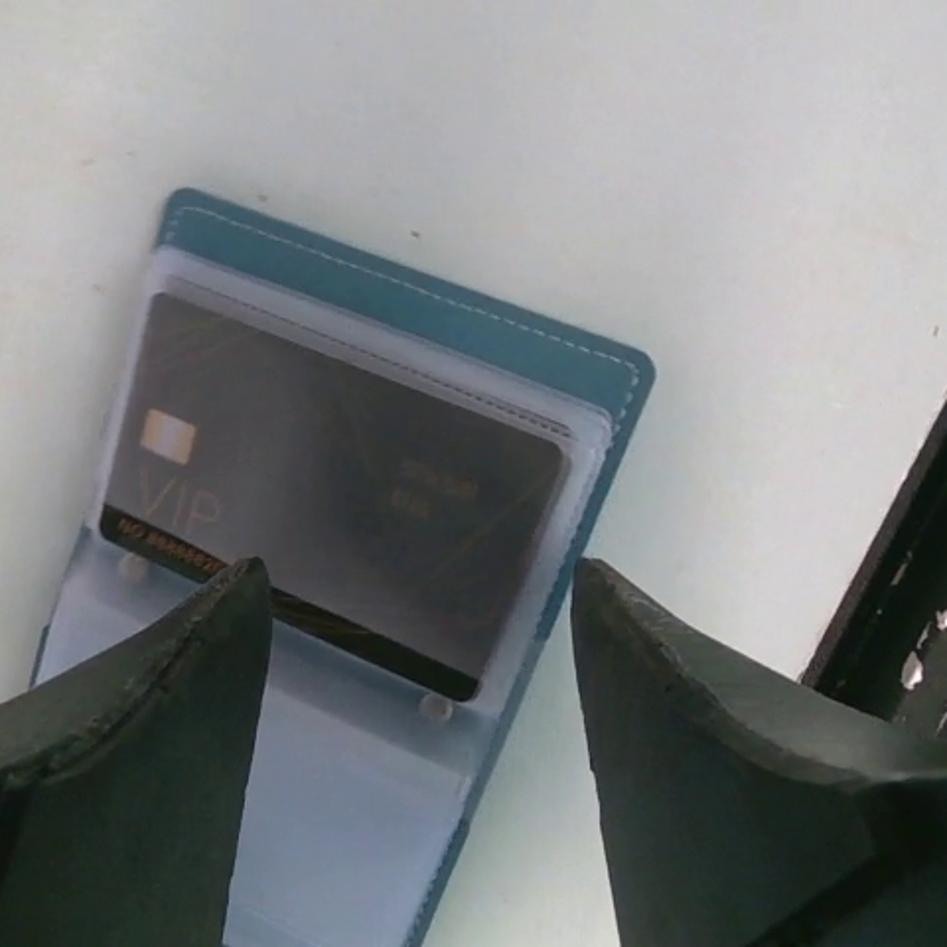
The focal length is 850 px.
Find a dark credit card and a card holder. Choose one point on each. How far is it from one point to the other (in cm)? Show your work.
Dark credit card: at (298, 462), depth ≈ 16.2 cm
Card holder: at (369, 429), depth ≈ 15.8 cm
Offset across the image ≈ 1.5 cm
Depth offset = 16.2 − 15.8 = 0.4 cm
Distance = √(offset across the image² + depth offset²) = √(1.5² + 0.4²) = 1.6 cm
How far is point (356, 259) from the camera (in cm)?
16.4
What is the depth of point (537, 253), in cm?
16.0
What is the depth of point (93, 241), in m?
0.182
